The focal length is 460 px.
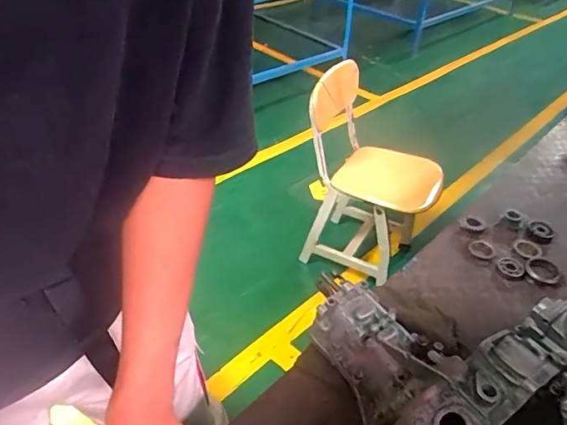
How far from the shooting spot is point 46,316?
0.474 meters

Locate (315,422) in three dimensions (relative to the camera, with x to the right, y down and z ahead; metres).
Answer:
(0.046, 0.305, 0.671)

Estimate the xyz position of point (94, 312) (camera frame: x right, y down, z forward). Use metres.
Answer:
(-0.200, 0.106, 0.508)

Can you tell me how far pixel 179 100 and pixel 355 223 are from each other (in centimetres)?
177.2

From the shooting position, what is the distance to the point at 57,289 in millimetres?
470

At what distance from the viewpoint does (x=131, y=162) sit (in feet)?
1.230

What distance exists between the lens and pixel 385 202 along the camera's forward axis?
1.647 m

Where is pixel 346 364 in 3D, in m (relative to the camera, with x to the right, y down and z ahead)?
(0.099, 0.237, 0.717)

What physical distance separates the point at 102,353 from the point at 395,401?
368 millimetres

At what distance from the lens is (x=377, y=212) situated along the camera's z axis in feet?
5.304

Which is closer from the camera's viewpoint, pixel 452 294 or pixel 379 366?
pixel 379 366

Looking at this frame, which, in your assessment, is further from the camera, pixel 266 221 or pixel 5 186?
pixel 266 221

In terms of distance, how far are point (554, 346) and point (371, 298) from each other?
0.975ft

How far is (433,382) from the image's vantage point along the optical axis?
1.956 ft

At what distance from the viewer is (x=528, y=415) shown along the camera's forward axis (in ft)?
2.327

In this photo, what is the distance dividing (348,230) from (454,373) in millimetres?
1506

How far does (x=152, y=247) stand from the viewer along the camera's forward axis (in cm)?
42.6

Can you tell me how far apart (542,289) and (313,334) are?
1.591ft

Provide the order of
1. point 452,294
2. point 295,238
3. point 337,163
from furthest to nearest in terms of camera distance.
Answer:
point 295,238 → point 337,163 → point 452,294

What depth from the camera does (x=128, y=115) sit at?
1.113 ft

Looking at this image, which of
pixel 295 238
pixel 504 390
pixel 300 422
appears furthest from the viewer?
pixel 295 238

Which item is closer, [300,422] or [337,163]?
[300,422]

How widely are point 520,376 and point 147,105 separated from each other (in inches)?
21.65
